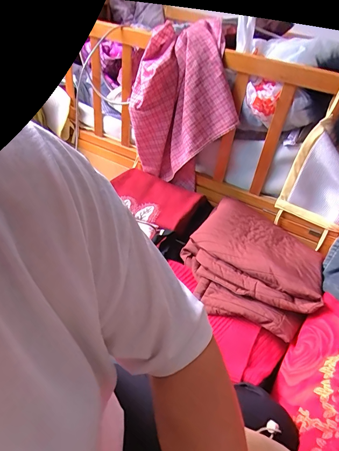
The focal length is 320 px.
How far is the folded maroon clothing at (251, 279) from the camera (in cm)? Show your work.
Endpoints: (194, 231), (315, 312)
True size ≈ 32.6 cm
Size in the image = √((315 − 194)² + (312 − 231)²) = 146 px
Depth = focal length × true size / size in the image = 320 × 32.6 / 146 = 71.5 cm
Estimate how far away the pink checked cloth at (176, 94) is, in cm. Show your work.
Endpoints: (164, 23), (193, 190)
True size ≈ 41.8 cm
Size in the image = √((193 − 164)² + (190 − 23)²) = 169 px
Depth = focal length × true size / size in the image = 320 × 41.8 / 169 = 79.1 cm
